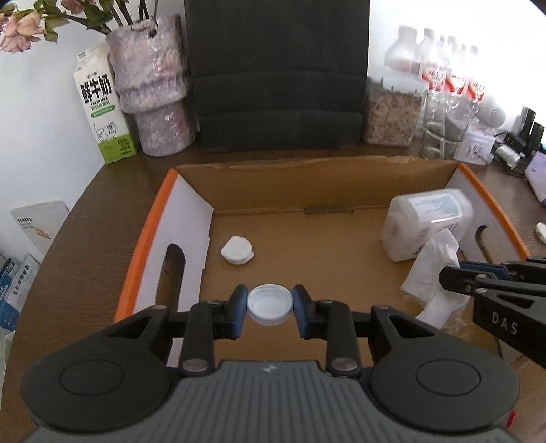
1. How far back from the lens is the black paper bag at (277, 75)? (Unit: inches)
12.4 in
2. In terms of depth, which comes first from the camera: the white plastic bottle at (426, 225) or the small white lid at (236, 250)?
the white plastic bottle
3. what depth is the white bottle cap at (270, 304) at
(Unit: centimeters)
13.2 cm
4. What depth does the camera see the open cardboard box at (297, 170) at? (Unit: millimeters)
248 mm
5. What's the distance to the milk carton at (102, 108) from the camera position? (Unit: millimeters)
343 mm
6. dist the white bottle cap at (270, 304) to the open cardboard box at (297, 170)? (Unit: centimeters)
15.5 cm
